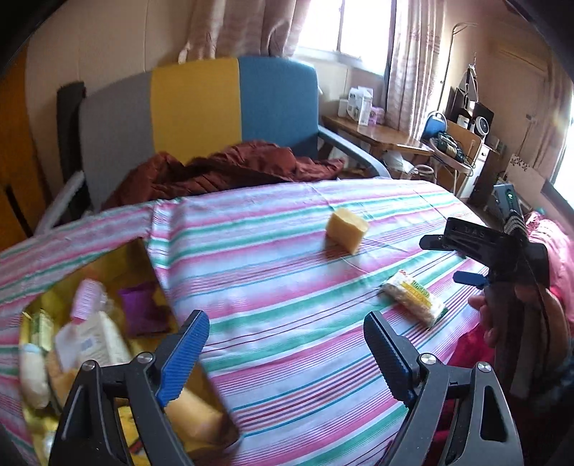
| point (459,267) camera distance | 35.6 centimetres |
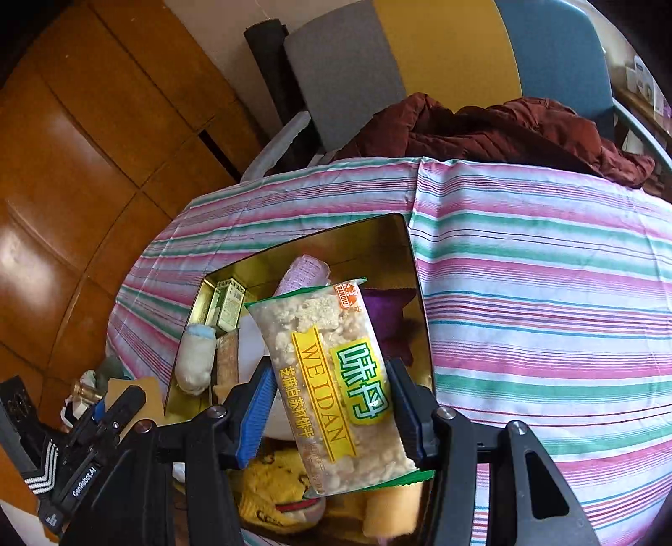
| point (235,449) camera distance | 6.1 centimetres |
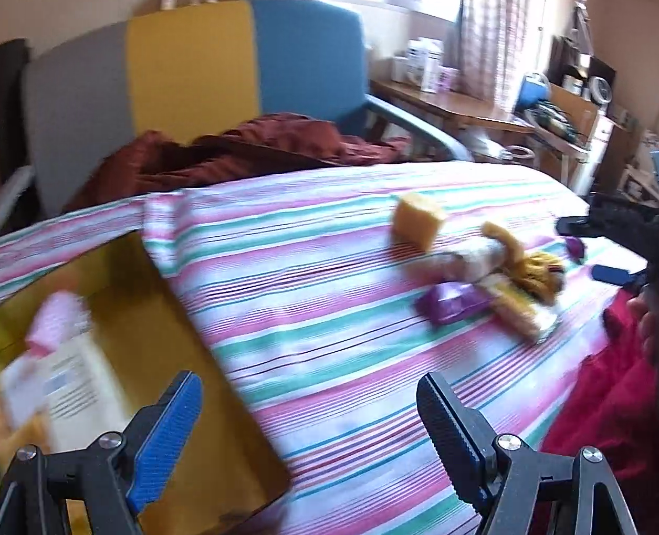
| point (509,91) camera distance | 133.9 centimetres |
